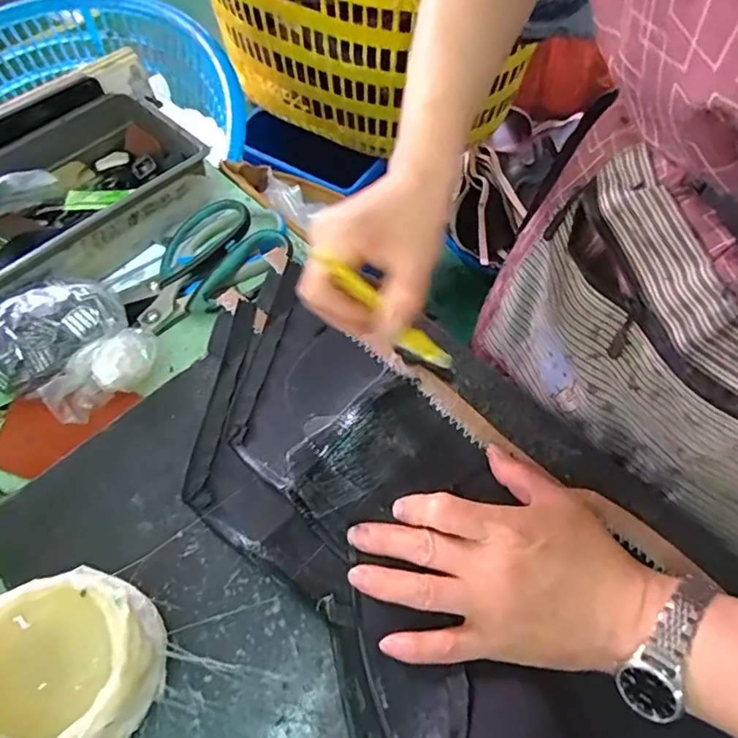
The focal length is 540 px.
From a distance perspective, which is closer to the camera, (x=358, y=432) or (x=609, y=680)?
(x=609, y=680)

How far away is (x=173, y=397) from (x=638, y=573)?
0.295 metres

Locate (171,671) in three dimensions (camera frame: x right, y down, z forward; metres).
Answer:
(-0.104, 0.160, 0.283)

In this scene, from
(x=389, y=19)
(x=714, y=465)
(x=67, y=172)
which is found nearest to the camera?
(x=714, y=465)

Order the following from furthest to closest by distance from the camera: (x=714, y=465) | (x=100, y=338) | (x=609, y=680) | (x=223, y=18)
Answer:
(x=223, y=18), (x=100, y=338), (x=714, y=465), (x=609, y=680)

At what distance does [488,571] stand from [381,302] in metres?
0.146

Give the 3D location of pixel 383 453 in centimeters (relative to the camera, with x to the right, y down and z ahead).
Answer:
(0.9, 5.2, 33.0)

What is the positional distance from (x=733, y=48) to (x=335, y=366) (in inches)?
10.54

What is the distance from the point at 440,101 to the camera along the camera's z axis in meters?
0.306

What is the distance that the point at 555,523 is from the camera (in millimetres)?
281

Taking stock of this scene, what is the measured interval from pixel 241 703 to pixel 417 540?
4.82 inches

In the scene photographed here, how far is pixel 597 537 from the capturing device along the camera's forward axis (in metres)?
0.280

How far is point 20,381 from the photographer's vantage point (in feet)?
1.186

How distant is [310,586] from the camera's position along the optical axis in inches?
11.67

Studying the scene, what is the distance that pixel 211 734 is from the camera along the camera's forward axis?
0.885 ft

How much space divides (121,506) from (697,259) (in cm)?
34.2

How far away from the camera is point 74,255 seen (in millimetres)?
407

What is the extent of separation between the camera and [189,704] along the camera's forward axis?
275mm

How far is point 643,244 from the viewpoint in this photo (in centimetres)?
27.2

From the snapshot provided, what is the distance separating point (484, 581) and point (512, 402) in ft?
0.434

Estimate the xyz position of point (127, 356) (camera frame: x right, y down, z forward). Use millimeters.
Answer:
(-164, -8, 363)

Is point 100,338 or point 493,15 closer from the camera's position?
point 493,15

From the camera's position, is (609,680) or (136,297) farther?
(136,297)
